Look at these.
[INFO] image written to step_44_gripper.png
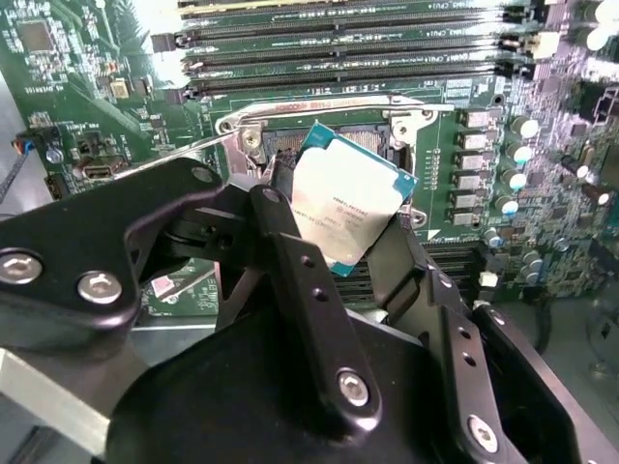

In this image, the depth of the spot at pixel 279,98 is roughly 17.2 cm.
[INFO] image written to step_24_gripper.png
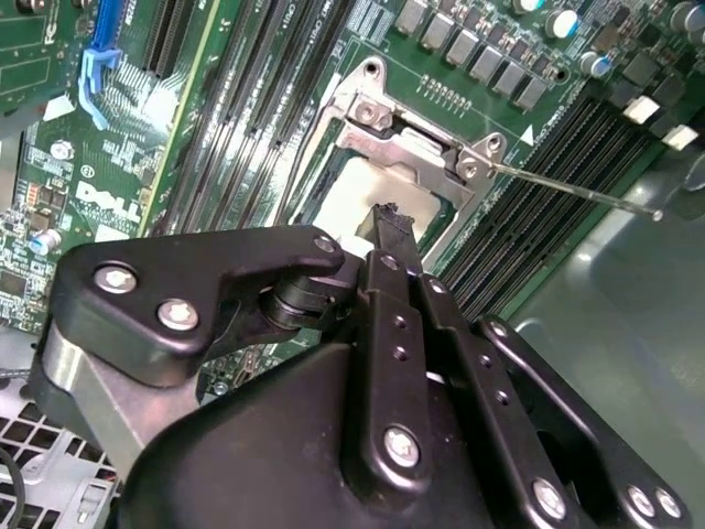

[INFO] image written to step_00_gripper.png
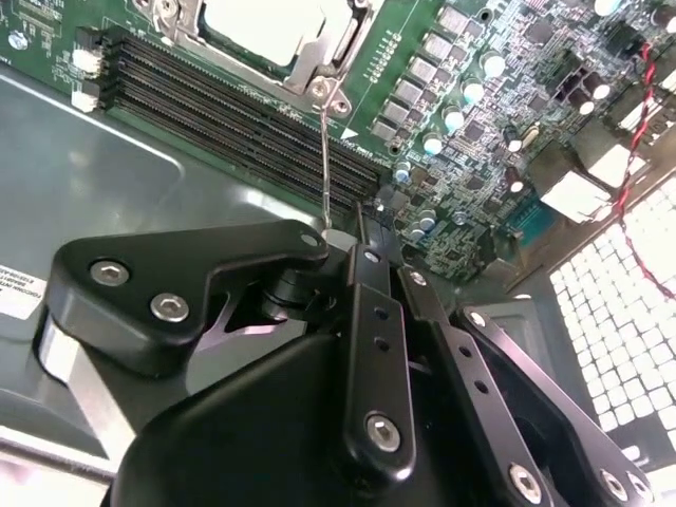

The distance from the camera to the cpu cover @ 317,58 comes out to 17.2 cm.
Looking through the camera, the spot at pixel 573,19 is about 15.5 cm away.
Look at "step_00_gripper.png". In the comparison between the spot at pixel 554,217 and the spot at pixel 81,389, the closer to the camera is the spot at pixel 81,389.
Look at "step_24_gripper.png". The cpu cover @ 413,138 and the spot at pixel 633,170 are 9.5 cm apart.
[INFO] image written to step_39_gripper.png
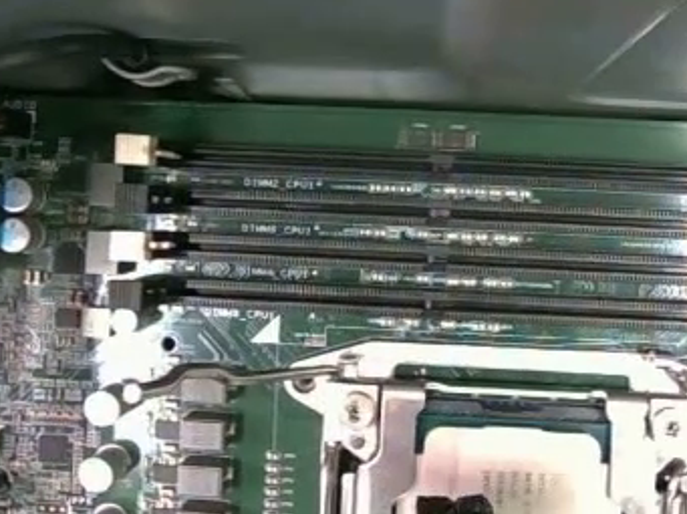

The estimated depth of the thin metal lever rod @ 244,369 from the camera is 18.7 cm.
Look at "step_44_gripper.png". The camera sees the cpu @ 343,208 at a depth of 15.3 cm.
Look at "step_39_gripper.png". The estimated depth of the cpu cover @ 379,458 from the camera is 17.8 cm.
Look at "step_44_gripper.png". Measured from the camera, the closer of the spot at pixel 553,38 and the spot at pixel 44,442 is the spot at pixel 553,38.
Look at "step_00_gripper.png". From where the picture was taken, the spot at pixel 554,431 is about 9.4 cm away.
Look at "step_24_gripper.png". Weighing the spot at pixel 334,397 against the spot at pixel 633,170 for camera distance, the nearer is the spot at pixel 334,397.
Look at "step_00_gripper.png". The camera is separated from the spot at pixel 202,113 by 20.0 cm.
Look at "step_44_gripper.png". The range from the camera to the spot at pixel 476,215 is 20.3 cm.
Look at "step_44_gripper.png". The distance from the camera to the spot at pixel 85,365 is 6.1 cm.
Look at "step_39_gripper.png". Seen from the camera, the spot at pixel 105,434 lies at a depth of 19.1 cm.
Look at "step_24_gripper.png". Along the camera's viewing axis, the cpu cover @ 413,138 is 16.3 cm out.
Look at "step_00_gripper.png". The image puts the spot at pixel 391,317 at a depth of 9.6 cm.
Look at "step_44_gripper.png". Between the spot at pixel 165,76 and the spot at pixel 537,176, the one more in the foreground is the spot at pixel 165,76.
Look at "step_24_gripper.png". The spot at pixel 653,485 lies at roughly 8.8 cm from the camera.
